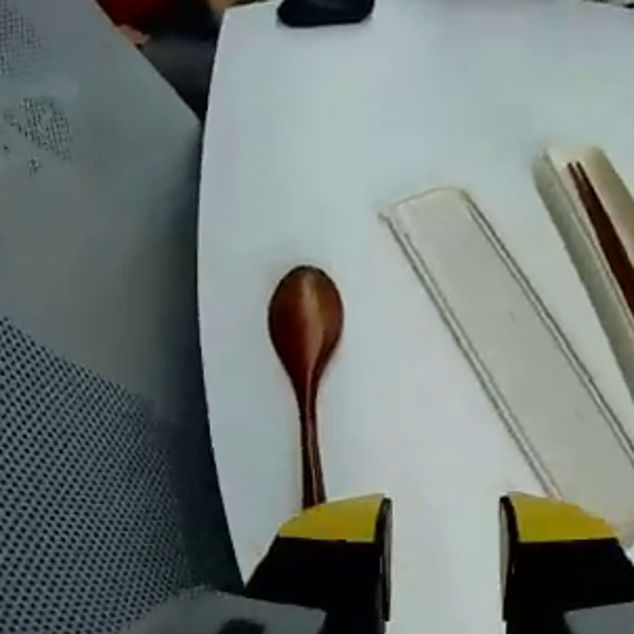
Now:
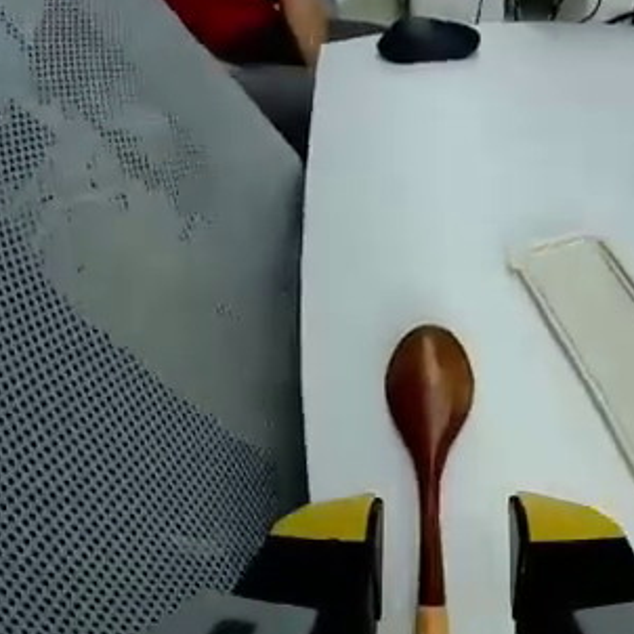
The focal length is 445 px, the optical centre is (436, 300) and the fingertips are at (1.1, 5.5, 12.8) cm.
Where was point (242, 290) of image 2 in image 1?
[137, 249]
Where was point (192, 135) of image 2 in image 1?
[95, 104]
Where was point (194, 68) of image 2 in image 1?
[102, 42]
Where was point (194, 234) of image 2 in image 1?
[97, 195]
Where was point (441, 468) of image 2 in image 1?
[316, 391]
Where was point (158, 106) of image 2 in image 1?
[66, 78]
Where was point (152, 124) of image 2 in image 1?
[59, 95]
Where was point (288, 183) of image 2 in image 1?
[186, 144]
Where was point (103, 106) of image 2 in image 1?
[17, 82]
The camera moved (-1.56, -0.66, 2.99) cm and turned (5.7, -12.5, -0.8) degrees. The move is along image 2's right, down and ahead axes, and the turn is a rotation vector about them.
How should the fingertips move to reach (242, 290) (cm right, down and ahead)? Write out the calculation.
Same point in image 1: (137, 249)
Lens distortion: too large to triangulate
Estimated depth ~ 22.3 cm
Right of the camera ~ -10.4 cm
Down from the camera ~ -0.5 cm
From the fingertips = (right, down, depth) - fingertips = (-10.4, -0.5, 22.3) - (1.1, 5.5, 12.8) = (-11.5, -6.0, 9.5) cm
Between the fingers? no
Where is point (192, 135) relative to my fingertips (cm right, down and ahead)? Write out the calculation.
Same point in image 1: (95, 104)
Lens distortion: too large to triangulate
Estimated depth ~ 20.2 cm
Right of the camera ~ -13.2 cm
Down from the camera ~ -8.9 cm
From the fingertips = (right, down, depth) - fingertips = (-13.2, -8.9, 20.2) - (1.1, 5.5, 12.8) = (-14.3, -14.4, 7.4) cm
Between the fingers? no
